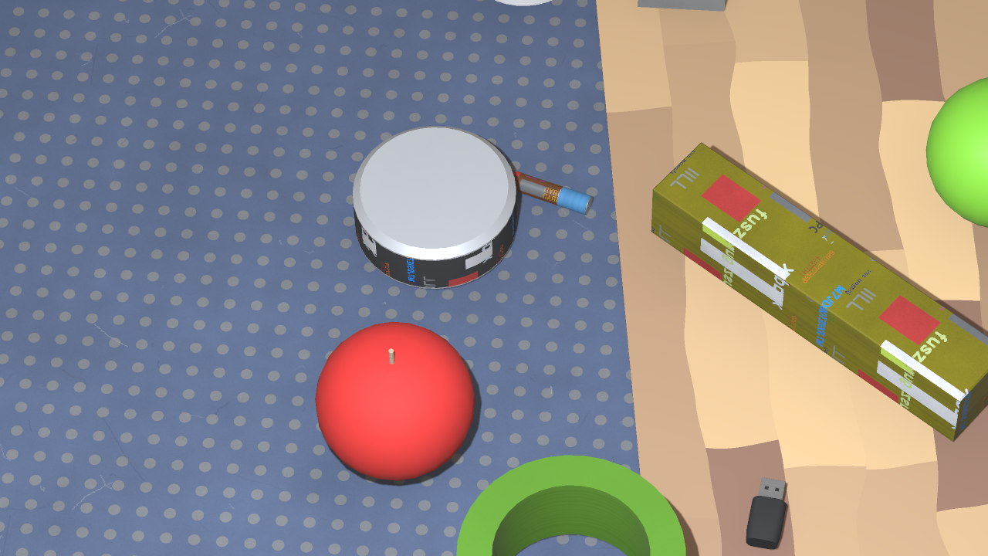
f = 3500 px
Prompt: Report the depth value at the can at (434, 207). (in m) No need to be exact. Use a full sentence.
Response: As far as I can tell, the can at (434, 207) is 1.8 m from the camera.

Prompt: depth from camera for the box at (824, 289)
(in m) No need to be exact. Use a full sentence.
Response: In camera coordinates, the box at (824, 289) has a depth of 1.8 m.

Prompt: What is the distance between the camera and the USB stick at (766, 515) (m)? No need to be exact. Use a full sentence.
Response: From the viewpoint of this photo, the USB stick at (766, 515) is 1.7 m away.

Prompt: Not the pixel distance, the real one: how far is the can at (434, 207) from the box at (824, 289) (m)? No need to be exact. Use a full sentence.
Response: The straight-line distance between the can at (434, 207) and the box at (824, 289) is 0.2 m.

